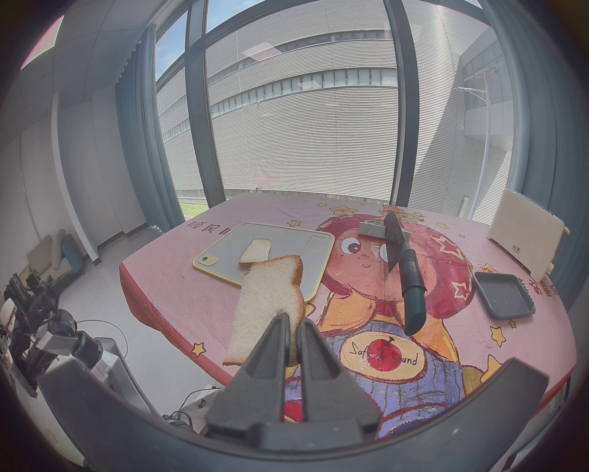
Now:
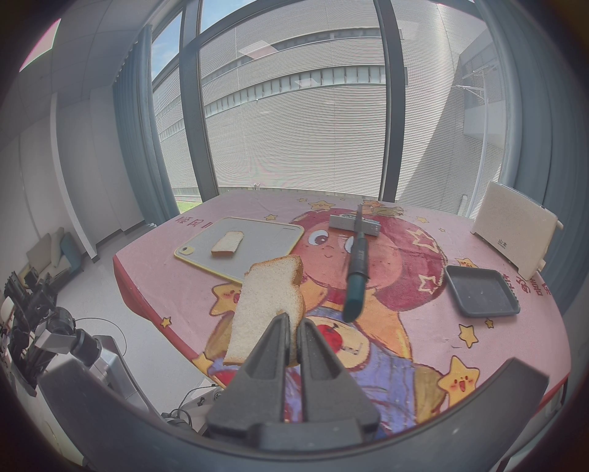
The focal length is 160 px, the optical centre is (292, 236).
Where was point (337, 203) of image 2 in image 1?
[358, 208]
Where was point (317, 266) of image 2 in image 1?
[358, 277]
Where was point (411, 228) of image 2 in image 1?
[435, 234]
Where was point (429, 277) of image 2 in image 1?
[460, 283]
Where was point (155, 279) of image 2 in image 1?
[174, 294]
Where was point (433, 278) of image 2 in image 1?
[463, 285]
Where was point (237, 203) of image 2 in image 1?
[253, 208]
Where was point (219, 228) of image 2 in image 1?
[240, 235]
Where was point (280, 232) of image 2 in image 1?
[310, 240]
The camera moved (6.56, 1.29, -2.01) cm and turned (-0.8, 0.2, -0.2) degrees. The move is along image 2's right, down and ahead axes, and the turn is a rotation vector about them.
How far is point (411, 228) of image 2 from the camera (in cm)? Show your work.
Match in image 1: (435, 234)
Lens distortion: too large to triangulate
Estimated depth ≈ 35.9 cm
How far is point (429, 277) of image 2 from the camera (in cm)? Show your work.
Match in image 1: (460, 283)
Lens distortion: too large to triangulate
Estimated depth ≈ 21.9 cm
